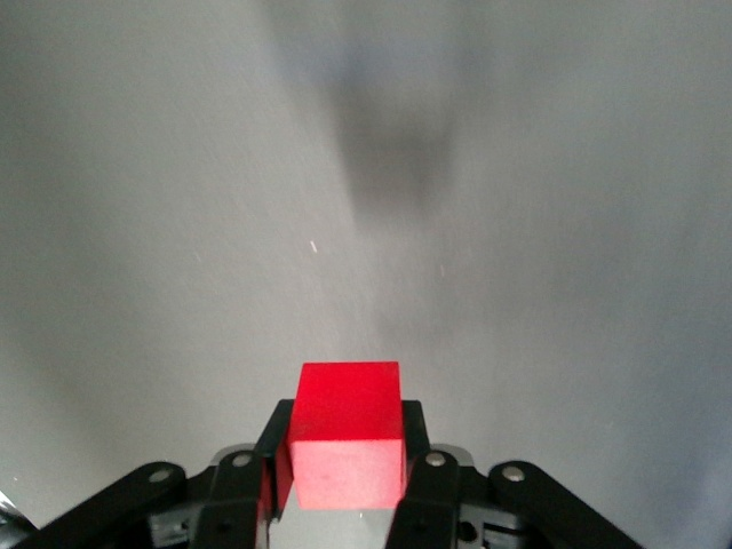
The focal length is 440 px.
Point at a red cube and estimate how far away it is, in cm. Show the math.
Location: (347, 426)
Edges: (345, 362), (347, 507)
Apparent size = √((347 - 345)² + (507 - 362)²) = 145 px
Real size ≈ 4.6 cm
Distance from the camera = focal length · real size / apparent size = 440 · 4.6 / 145 = 14.0 cm
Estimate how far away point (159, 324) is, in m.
0.255
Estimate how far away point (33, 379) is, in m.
0.280
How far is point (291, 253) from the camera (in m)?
0.229
